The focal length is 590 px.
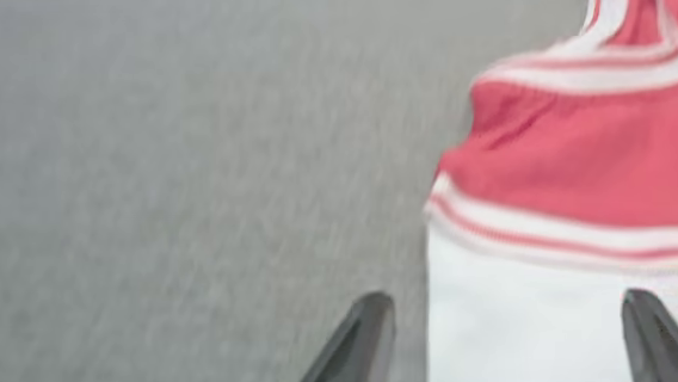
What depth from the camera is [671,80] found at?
0.699 feet

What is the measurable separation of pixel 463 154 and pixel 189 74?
0.357 feet

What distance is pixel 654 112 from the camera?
194 mm

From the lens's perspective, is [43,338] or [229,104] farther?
[229,104]

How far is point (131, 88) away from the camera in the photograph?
8.97 inches

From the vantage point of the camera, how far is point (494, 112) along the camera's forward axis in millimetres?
194

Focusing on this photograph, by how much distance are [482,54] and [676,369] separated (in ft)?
0.642

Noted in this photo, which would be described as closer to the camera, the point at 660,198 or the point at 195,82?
the point at 660,198

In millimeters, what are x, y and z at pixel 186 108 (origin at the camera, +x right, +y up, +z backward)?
(-48, 26, -217)

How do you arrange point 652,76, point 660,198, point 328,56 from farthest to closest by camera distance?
point 328,56 → point 652,76 → point 660,198

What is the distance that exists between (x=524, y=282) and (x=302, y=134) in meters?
0.093

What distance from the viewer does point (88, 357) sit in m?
0.144

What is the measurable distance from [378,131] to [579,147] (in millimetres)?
67

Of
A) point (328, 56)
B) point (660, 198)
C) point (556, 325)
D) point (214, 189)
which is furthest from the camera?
point (328, 56)

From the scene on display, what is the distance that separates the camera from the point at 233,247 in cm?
16.6

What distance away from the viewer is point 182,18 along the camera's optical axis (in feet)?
0.905

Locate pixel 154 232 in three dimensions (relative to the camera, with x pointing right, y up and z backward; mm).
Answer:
(-47, -12, -172)

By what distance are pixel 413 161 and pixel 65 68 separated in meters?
0.130

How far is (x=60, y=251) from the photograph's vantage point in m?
0.169

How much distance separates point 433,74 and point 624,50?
0.079 metres

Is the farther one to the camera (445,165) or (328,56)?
(328,56)

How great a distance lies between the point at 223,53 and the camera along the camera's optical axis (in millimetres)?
248

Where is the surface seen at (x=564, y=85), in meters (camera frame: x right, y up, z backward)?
(0.079, 0.039, -0.201)
